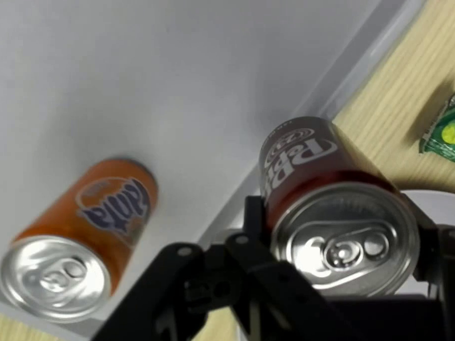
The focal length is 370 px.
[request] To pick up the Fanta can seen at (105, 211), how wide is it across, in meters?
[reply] About 0.055 m.
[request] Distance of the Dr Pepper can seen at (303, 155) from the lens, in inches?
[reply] Its depth is about 6.3 in.
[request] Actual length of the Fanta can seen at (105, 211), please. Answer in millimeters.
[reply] It comes to about 114 mm.
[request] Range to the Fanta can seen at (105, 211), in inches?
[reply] It's roughly 8.0 in from the lens.
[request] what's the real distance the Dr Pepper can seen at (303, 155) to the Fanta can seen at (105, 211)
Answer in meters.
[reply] It comes to 0.116 m.
